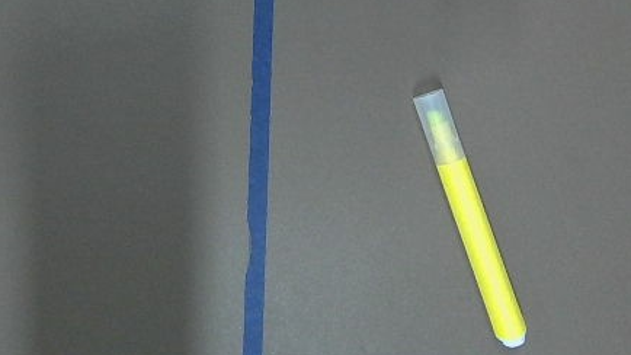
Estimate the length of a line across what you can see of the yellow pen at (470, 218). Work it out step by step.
Real size: about 13.6 cm
Opposite edges: (427, 94), (516, 347)
Apparent size = sqrt((516 - 427)^2 + (347 - 94)^2) = 268 px
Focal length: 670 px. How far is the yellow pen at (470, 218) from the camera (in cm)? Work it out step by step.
Depth = focal length * real size / apparent size = 670 * 13.6 / 268 = 34.0 cm
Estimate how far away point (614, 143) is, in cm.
34.1
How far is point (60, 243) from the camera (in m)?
0.346
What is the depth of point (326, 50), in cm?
34.0
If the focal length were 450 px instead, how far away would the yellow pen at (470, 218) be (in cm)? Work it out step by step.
Depth = focal length * real size / apparent size = 450 * 13.6 / 268 = 22.8 cm
